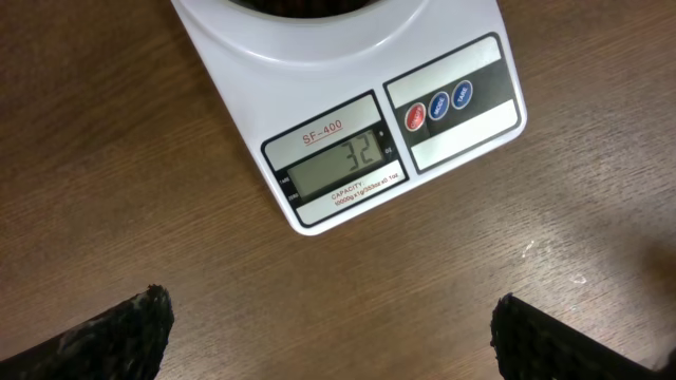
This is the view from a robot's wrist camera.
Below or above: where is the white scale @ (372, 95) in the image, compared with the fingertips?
The white scale @ (372, 95) appears above the fingertips in the image.
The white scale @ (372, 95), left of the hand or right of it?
From what I can see, right.
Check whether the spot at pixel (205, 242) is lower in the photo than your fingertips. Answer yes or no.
No.
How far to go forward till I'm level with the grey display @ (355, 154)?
109 millimeters ahead.
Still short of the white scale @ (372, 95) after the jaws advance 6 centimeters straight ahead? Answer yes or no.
yes
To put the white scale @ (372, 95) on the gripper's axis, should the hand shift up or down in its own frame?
You'd move up.
